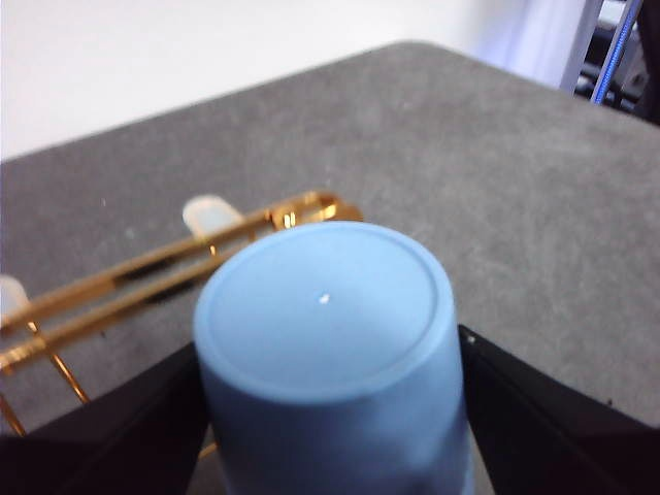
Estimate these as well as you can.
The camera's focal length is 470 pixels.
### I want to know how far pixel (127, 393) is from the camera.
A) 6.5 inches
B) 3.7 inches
B)

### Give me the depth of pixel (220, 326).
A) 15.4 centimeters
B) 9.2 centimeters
B)

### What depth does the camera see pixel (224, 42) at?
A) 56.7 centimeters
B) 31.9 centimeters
A)

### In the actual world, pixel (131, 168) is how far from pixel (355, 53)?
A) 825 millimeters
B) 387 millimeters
B)

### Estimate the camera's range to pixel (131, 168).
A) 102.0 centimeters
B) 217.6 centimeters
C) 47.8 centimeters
C)

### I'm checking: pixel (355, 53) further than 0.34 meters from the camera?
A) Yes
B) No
A)

